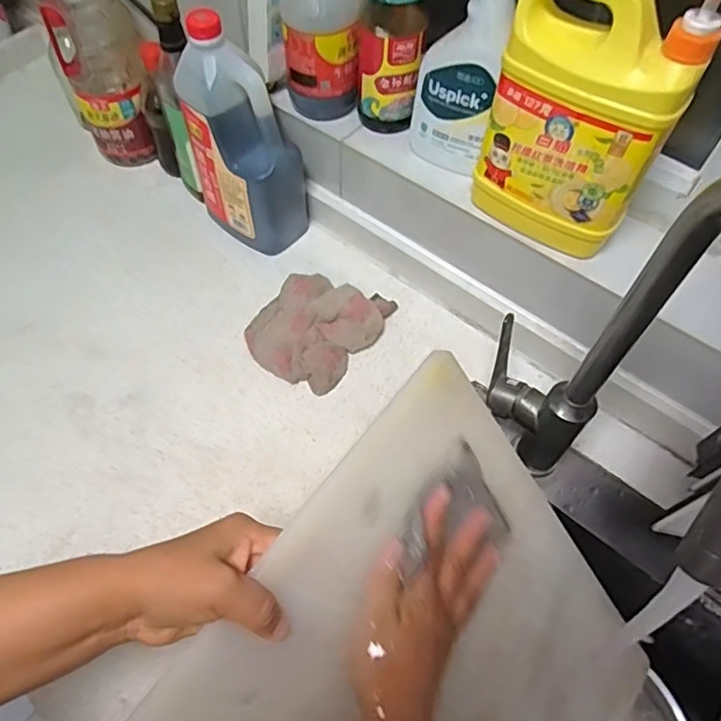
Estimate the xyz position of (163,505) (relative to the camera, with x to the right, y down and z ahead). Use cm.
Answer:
(-20.2, 14.8, 56.4)

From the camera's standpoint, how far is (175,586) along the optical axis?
30.5 cm

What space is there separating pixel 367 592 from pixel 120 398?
0.374 meters

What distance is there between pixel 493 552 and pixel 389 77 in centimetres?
48.2

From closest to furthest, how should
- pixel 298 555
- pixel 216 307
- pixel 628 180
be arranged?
pixel 298 555 < pixel 628 180 < pixel 216 307

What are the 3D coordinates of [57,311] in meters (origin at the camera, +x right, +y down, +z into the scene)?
(-0.368, -0.059, 0.659)

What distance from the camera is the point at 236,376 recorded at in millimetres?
628

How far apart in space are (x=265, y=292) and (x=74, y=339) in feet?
0.764

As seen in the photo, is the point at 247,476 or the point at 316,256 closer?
the point at 247,476

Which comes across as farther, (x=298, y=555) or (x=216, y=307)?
(x=216, y=307)

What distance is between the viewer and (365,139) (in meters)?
0.658

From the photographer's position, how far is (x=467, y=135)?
0.591m

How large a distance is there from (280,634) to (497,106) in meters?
0.454

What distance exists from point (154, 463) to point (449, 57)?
49.8 centimetres

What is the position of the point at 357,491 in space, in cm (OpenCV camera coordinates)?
(-0.3, 8.8, 38.1)

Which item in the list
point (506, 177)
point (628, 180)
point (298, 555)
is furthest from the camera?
point (506, 177)

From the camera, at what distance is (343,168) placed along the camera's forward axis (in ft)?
2.253

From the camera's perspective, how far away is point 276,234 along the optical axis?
69.5 cm

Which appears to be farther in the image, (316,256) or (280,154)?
(316,256)

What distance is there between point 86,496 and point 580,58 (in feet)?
1.933

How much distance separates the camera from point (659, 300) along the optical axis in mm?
374

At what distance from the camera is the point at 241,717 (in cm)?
33.2

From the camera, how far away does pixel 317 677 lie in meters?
0.357
